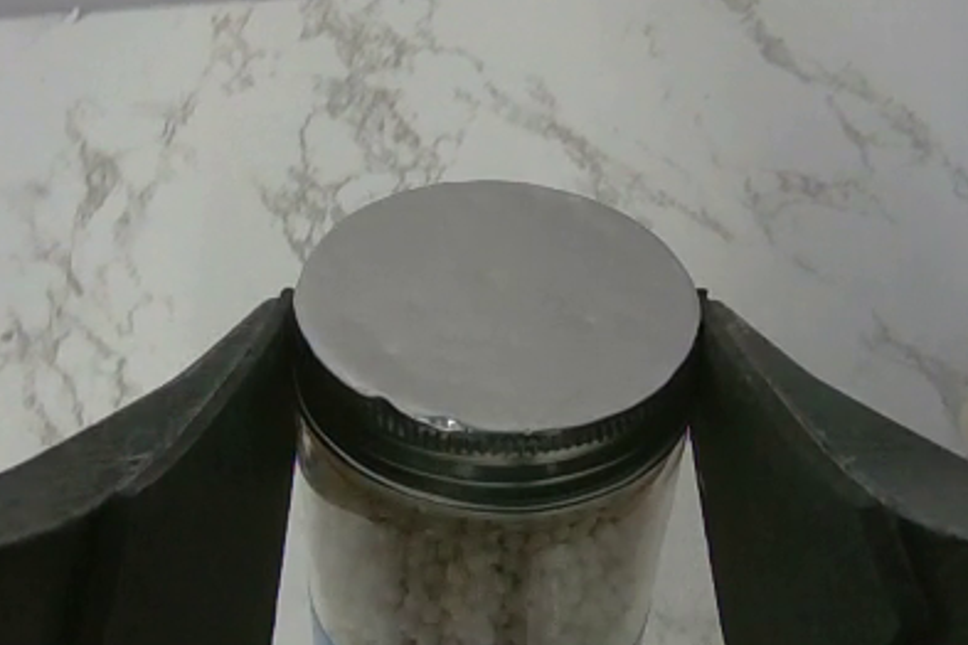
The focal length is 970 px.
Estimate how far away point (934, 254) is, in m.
0.334
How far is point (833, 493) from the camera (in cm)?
8.2
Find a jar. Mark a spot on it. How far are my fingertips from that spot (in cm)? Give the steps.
Where the fingertips would meet: at (500, 325), depth ~ 14.9 cm
Jar: at (498, 331), depth ~ 12.9 cm
Forward = object depth - fingertip depth = 12.9 - 14.9 = -2.0 cm
Right of the fingertips ~ 0.0 cm
Down from the fingertips ~ -0.2 cm
Distance = sqrt(forward**2 + right**2 + down**2) = sqrt((-2.0)**2 + 0.0**2 + (-0.2)**2) = 2.0 cm
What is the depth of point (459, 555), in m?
0.122
